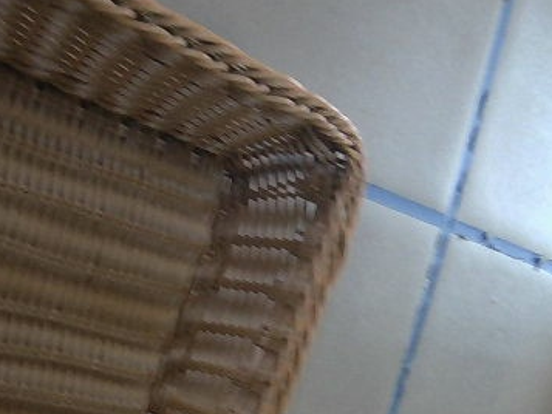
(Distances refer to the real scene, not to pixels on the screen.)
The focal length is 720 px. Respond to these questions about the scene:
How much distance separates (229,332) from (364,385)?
15.4 centimetres

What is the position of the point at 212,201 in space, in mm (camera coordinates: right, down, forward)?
(-33, -3, 373)

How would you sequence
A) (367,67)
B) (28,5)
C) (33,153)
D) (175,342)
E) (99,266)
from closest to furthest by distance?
(28,5)
(33,153)
(99,266)
(175,342)
(367,67)

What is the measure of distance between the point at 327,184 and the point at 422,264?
0.169 meters

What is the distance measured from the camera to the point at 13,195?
0.307 metres

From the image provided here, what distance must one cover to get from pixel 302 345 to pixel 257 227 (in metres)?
0.065

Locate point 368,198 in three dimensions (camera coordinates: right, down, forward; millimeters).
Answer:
(58, -5, 457)

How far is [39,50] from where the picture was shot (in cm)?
29.3

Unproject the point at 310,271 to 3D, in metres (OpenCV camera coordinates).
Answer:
(0.016, 0.031, 0.347)

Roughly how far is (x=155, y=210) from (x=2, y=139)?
0.081m

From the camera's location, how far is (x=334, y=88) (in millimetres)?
430

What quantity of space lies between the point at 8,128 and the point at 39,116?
15 millimetres

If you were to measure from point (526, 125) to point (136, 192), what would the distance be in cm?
33.6

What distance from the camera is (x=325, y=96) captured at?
1.394ft

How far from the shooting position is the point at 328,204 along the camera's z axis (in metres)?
0.353

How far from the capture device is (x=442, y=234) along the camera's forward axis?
508 millimetres

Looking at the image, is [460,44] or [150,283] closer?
[150,283]

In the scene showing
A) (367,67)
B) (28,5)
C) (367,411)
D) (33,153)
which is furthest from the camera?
(367,411)

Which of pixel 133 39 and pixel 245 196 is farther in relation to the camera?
pixel 245 196

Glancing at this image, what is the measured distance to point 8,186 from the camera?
0.306m

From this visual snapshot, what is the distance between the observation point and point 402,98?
18.43 inches

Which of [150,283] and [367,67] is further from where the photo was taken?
[367,67]

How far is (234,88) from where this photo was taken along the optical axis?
311mm
